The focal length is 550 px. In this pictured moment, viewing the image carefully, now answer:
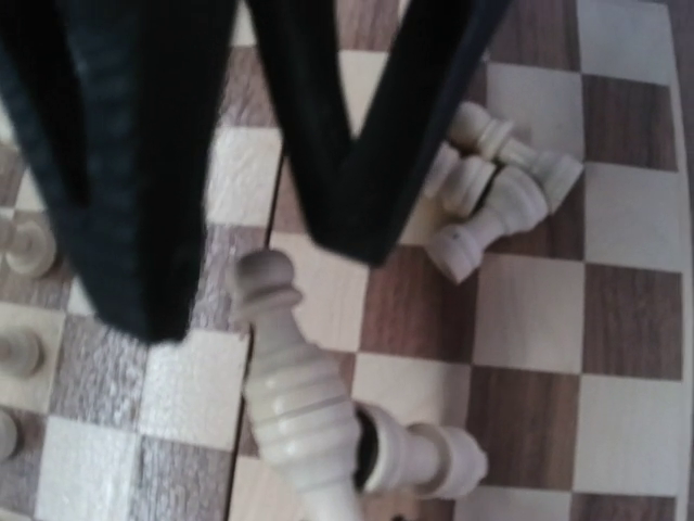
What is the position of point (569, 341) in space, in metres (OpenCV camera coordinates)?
(0.061, 0.021, 0.140)

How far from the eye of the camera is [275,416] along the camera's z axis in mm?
81

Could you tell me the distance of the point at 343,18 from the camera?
0.171 meters

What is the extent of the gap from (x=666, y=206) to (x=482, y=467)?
92mm

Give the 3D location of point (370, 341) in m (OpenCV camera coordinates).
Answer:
(0.007, 0.021, 0.145)

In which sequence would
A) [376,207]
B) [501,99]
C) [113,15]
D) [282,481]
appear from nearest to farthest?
[113,15], [376,207], [282,481], [501,99]

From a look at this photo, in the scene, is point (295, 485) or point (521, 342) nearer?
point (295, 485)

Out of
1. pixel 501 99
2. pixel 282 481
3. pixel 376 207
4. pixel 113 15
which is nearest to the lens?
pixel 113 15

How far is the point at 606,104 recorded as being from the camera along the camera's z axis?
15.7 centimetres

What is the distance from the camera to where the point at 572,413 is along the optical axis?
0.135 meters

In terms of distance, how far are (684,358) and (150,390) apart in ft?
0.484

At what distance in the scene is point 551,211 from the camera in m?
0.140

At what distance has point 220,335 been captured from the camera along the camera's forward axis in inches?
5.83

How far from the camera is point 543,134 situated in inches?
6.13

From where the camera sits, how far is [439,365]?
0.142 meters

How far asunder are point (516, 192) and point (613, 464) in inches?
2.96

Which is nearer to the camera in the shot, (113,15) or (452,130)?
(113,15)

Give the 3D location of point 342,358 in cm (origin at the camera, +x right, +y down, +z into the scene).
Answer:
(0.0, 2.6, 14.4)

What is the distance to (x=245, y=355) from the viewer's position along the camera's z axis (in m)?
0.146

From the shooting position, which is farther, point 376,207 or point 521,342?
point 521,342

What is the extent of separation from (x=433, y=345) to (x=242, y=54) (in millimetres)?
109

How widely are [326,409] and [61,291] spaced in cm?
11.2

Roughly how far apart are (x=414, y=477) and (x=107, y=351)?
95 millimetres
